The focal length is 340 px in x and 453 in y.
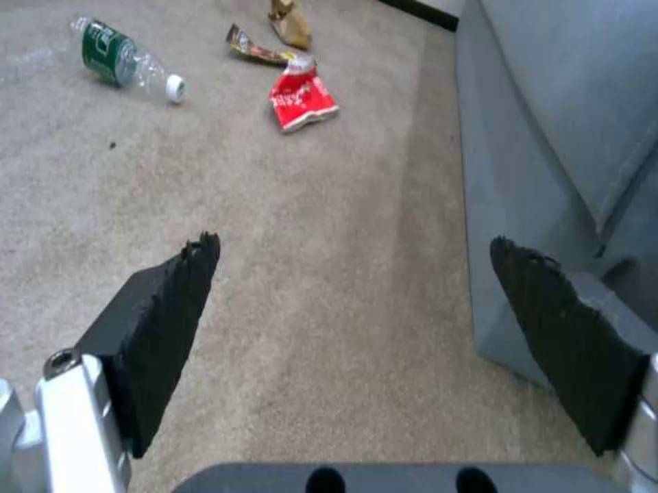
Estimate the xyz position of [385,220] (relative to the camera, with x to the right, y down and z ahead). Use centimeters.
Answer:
(8.5, -3.2, 50.7)

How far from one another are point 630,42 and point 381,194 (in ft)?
1.129

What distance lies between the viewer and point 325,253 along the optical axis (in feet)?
1.424

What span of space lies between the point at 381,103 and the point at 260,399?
64.0 centimetres

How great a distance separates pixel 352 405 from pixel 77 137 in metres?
0.456

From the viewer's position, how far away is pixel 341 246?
44.9cm

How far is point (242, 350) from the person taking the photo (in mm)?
322

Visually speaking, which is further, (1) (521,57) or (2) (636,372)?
(1) (521,57)

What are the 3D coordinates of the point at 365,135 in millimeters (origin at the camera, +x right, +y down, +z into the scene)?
(73, -172, 670)

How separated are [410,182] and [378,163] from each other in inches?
2.57

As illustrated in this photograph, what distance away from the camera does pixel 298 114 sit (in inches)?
24.32

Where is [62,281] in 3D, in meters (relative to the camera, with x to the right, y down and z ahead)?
(-0.259, 0.023, 0.320)

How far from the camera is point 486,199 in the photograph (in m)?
0.474

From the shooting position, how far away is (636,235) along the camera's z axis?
0.219m

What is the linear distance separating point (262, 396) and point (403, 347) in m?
0.161

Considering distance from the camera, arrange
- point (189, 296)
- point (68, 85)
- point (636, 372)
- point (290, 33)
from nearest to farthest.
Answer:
1. point (636, 372)
2. point (189, 296)
3. point (68, 85)
4. point (290, 33)

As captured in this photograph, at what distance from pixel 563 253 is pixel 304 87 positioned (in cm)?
50.7

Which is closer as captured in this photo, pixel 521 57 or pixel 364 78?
pixel 521 57

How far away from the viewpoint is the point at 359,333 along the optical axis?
14.46 inches

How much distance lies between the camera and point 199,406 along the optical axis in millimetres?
281

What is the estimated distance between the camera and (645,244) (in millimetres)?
218

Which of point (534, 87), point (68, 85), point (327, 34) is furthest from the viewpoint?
point (327, 34)

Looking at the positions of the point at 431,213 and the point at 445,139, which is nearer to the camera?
the point at 431,213
